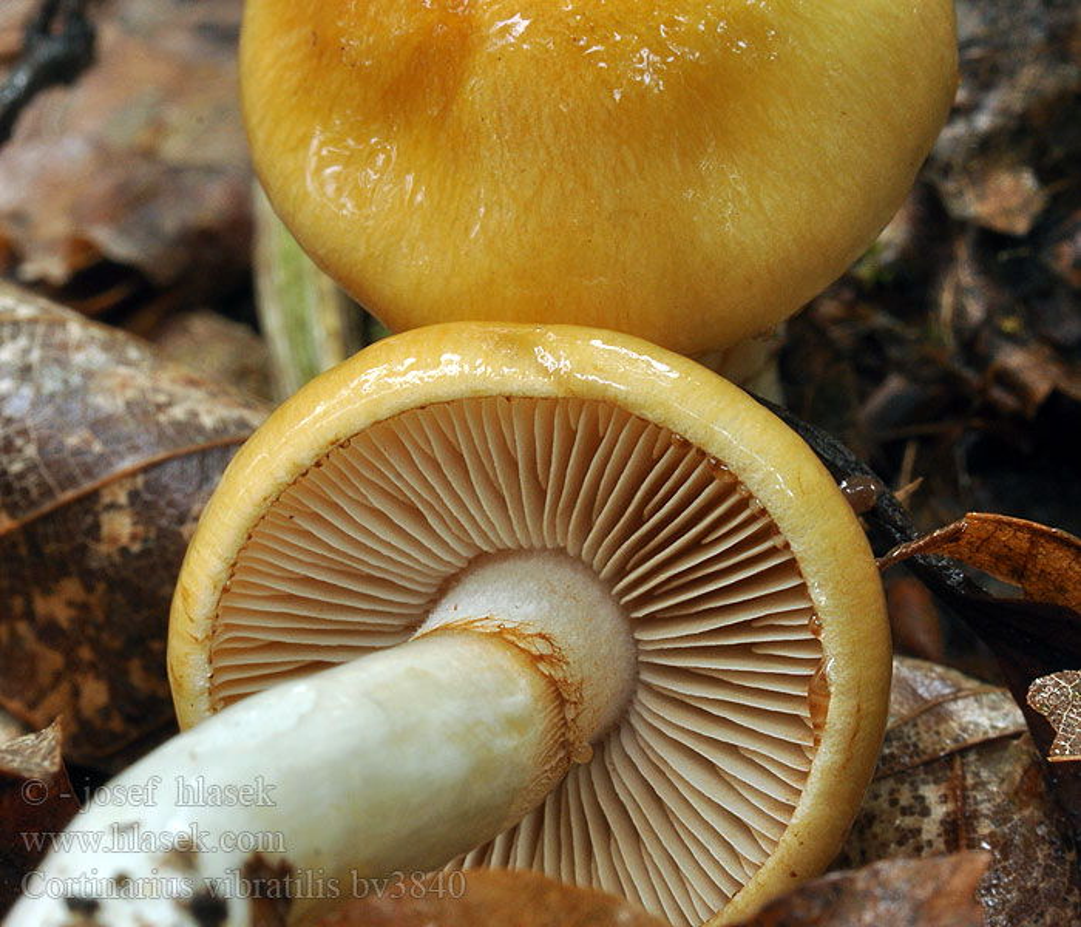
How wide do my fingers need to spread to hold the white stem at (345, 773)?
Just about 12 millimetres.
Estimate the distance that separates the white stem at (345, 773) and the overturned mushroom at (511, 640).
Best guess: 16 millimetres.
